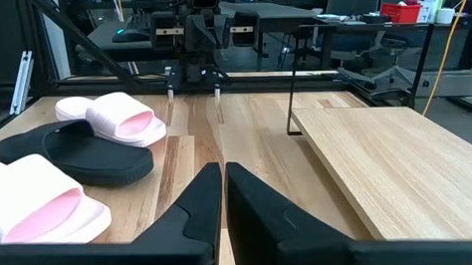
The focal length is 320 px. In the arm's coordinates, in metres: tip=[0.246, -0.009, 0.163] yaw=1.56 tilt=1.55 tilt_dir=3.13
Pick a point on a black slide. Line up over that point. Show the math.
Black slide: pixel (101, 162)
Where the gripper would land: below the image
Error right in the image ~ -0.137 m
Error up in the image ~ 0.283 m
Image right, in the arm's axes = (cos(yaw), sin(yaw)) = (cos(1.56), sin(1.56)) = (0.011, 1.000)
Image up, in the arm's axes = (-sin(yaw), cos(yaw)) = (-1.000, 0.011)
Move = error right * image right + error up * image up = -0.137 * (0.011, 1.000) + 0.283 * (-1.000, 0.011) = (-0.285, -0.134) m
New position = tip + move = (0.246, -0.009) + (-0.285, -0.134) = (-0.039, -0.143) m
Length of the move = sqrt((-0.285)**2 + (-0.134)**2) = 0.315 m
Lined up already (within 0.02 m)? 0.315 >= 0.02, so no
